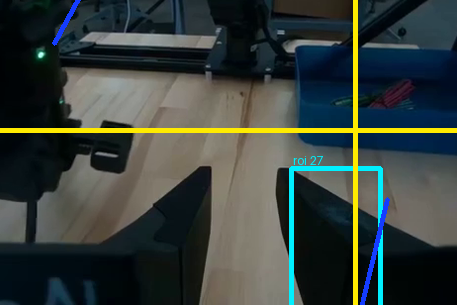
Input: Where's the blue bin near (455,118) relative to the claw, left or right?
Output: right
